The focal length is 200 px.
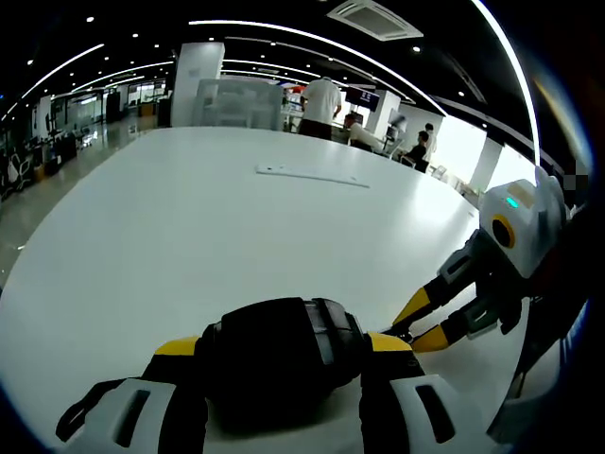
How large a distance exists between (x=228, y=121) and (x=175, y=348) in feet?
3.521

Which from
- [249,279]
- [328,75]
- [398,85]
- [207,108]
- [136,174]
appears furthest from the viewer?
[328,75]

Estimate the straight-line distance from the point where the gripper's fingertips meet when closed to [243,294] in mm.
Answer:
72

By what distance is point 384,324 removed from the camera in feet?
0.562

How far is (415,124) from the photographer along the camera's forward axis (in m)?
4.629

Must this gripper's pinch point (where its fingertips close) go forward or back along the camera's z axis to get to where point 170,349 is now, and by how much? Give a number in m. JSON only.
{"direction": "back", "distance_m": 0.043}

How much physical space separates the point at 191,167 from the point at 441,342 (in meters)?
0.461

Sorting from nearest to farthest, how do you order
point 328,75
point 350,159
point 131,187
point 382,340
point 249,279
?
point 382,340 → point 249,279 → point 131,187 → point 350,159 → point 328,75

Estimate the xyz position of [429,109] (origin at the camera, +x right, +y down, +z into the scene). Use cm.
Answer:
(424.1, -404.6, 417.6)

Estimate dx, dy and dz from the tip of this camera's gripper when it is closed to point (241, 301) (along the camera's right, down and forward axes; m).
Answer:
(-0.048, -0.005, 0.047)

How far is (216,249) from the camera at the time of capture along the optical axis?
202mm

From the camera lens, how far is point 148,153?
14.89 inches

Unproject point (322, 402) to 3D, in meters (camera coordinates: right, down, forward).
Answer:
(0.021, 0.118, 0.108)

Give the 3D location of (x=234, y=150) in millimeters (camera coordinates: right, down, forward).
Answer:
(-151, -227, 466)

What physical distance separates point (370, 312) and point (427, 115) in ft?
22.814

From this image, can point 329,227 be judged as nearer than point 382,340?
No

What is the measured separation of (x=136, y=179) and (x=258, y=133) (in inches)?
20.42

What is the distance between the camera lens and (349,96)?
3118mm

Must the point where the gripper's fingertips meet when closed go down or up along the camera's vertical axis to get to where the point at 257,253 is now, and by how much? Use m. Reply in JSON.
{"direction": "up", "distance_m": 0.043}

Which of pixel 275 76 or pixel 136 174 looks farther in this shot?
pixel 275 76

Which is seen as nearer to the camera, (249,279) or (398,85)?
(249,279)

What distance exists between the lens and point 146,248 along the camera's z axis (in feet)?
0.578

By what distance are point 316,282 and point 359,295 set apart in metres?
0.049

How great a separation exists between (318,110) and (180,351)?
2.742 meters

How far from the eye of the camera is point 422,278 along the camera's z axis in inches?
9.36

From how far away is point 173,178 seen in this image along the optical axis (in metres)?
0.300

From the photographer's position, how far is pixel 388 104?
449.9 centimetres
